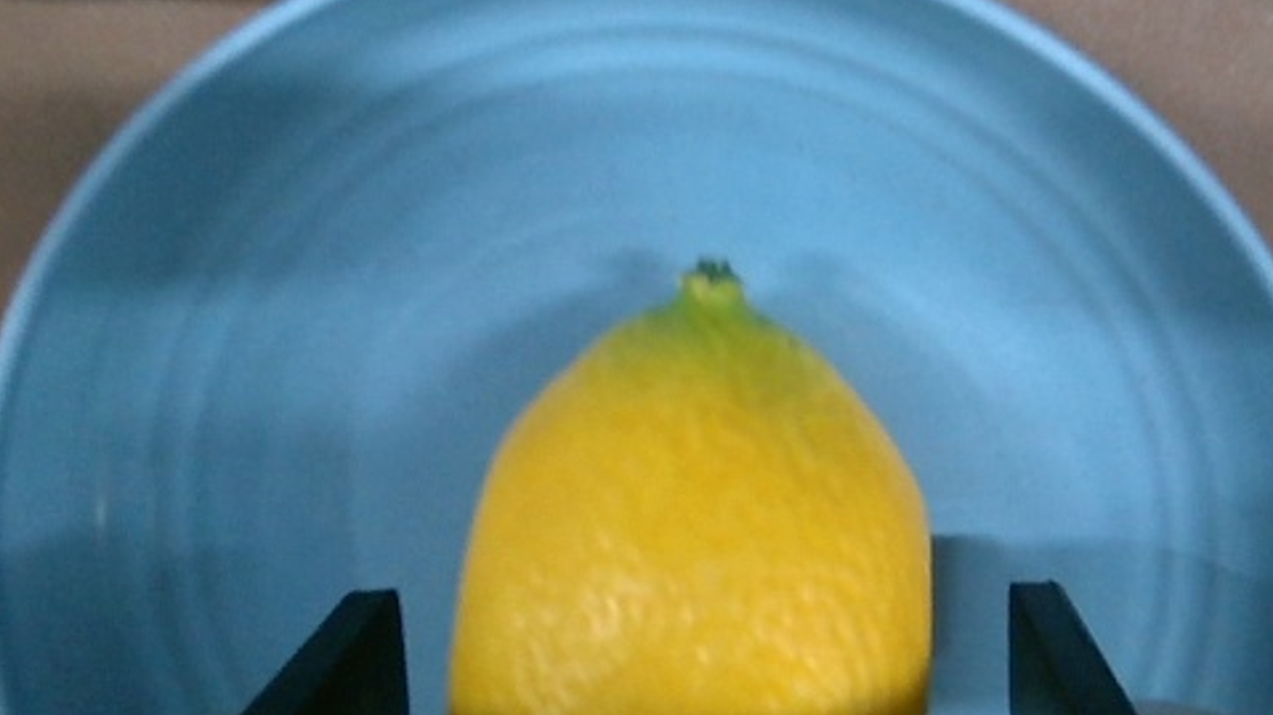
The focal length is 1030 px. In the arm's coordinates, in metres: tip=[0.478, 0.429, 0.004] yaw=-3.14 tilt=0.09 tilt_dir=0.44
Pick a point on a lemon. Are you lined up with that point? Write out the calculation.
Lemon: at (692, 647)
Spot straight below the gripper: (709, 599)
Gap right in the picture ≈ 0.006 m
Gap up in the picture ≈ 0.022 m (as if seen from straight overhead; perspective puts the point's pixel below the landing spot)
Picture right, in the arm's axes = (cos(yaw), sin(yaw)) = (cos(-3.14), sin(-3.14)) = (-1.000, -0.002)
Picture up, in the arm's axes = (-sin(yaw), cos(yaw)) = (0.002, -1.000)
Move = gap right × picture right + gap up × picture up = 0.006 × (-1.000, -0.002) + 0.022 × (0.002, -1.000) = (-0.006, -0.022) m
Target = tip + move = (0.478, 0.429) + (-0.006, -0.022) = (0.472, 0.407) m
Length of the move = √((-0.006)² + (-0.022)²) = 0.023 m
Lined up (within 0.02 m)? 0.023 ≥ 0.02, so no
